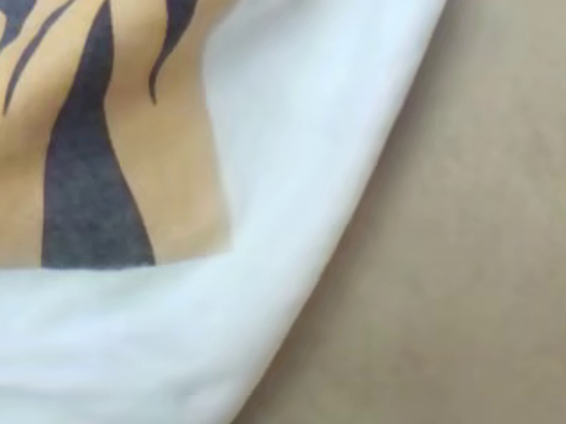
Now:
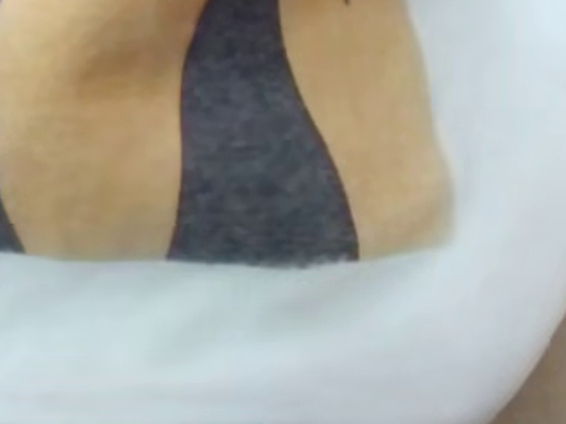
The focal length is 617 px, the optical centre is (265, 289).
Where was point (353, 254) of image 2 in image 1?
[151, 262]
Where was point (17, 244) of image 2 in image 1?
out of view
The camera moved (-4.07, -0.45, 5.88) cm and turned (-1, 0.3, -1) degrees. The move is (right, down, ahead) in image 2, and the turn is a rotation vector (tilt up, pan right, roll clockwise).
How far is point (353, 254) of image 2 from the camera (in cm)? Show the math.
In image 1: (151, 262)
Lens distortion: small
Corrected for the turn = (151, 262) rotated by (1, -0.3, 1) degrees = (148, 249)
Parallax in x = 148 − 353 = -205 px
Pixels from centre = 148 − 265 = -117 px
Depth = (focal length × move right − pixels from centre × move ahead) / parallax = (617 × (-4.07) − (-117) × 5.88) / (-205) = (-2511.19 − (-687.96)) / (-205) = -1823.23 / (-205) = 8.9 cm
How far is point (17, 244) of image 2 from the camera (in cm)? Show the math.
In image 1: out of view, so can't triangulate
Estimated depth ≈ 9.8 cm
